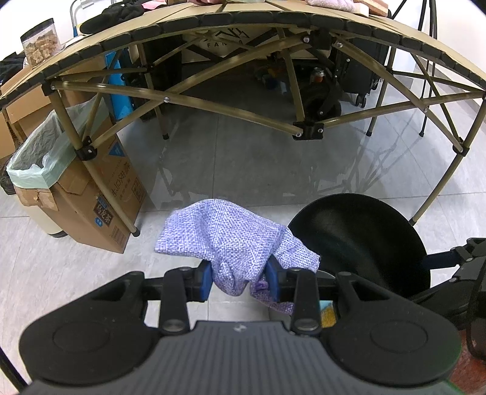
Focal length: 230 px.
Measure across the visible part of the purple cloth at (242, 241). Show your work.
True span ~ 5.5 cm
Edges: (221, 290), (255, 214)
Span in the image = sqrt((255 - 221)**2 + (290 - 214)**2) = 83 px
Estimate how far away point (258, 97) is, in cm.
100.2
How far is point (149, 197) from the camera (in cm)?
68.0
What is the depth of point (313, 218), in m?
0.312
